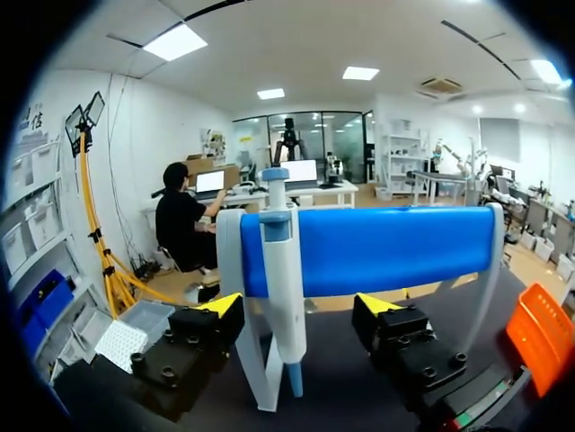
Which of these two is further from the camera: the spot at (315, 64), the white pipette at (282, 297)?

the spot at (315, 64)

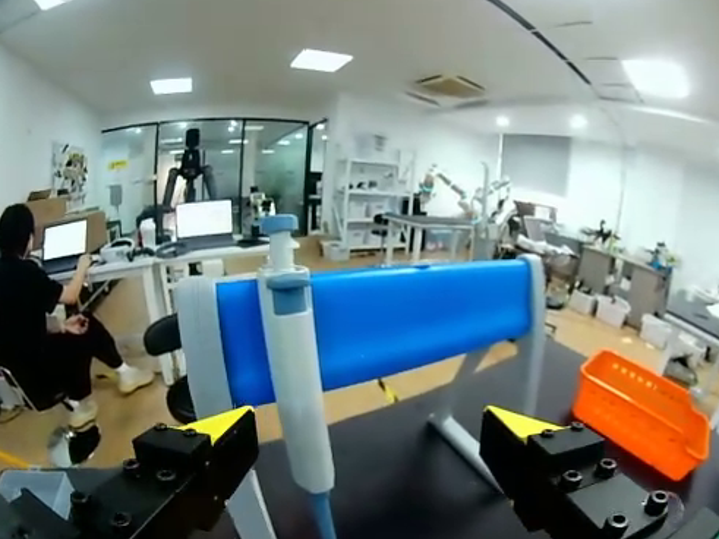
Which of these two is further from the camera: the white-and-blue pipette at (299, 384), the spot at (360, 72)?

the spot at (360, 72)

